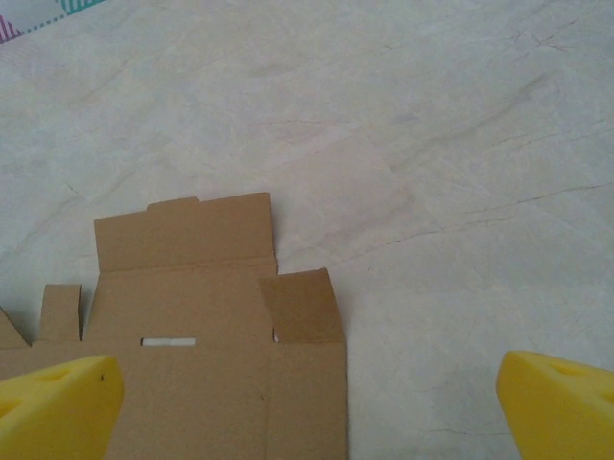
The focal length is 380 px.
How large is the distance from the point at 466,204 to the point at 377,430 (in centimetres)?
11.6

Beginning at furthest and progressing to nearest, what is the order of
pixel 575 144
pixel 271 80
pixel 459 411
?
pixel 271 80 > pixel 575 144 > pixel 459 411

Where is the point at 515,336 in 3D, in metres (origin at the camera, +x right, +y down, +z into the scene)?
(0.091, 0.045, 0.160)

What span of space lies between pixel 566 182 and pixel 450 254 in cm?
6.3

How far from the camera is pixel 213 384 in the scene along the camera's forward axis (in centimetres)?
20.2

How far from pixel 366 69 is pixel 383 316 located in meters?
0.163

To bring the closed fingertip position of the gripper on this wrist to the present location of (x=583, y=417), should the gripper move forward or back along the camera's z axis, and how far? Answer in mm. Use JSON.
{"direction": "back", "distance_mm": 26}

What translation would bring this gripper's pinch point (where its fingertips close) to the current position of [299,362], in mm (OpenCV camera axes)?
(-3, 31, 96)

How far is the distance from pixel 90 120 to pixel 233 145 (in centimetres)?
17.3

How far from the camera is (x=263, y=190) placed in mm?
241

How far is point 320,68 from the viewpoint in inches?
10.39

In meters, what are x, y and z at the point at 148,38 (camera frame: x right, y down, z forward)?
(-0.151, -0.188, 0.365)

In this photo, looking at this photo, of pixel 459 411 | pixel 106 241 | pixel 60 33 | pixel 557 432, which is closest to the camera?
pixel 557 432

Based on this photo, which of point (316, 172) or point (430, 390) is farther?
point (316, 172)

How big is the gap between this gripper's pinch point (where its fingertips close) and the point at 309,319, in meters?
0.093

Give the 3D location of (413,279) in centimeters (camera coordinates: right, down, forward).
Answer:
(5.4, 2.4, 18.6)

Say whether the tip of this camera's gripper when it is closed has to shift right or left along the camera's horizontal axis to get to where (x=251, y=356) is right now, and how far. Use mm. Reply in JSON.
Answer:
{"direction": "left", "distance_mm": 28}

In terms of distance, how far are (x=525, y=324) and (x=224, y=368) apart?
0.485ft

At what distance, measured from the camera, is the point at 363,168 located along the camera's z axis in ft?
0.724

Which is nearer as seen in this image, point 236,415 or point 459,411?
point 459,411

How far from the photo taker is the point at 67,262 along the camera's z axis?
28.3cm

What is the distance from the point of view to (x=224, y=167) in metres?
0.261

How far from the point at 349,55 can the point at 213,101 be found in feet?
0.358

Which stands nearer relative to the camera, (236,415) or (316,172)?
(236,415)

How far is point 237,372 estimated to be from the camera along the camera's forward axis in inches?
7.84

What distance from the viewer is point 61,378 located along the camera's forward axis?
78 mm

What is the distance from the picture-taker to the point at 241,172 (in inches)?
9.99
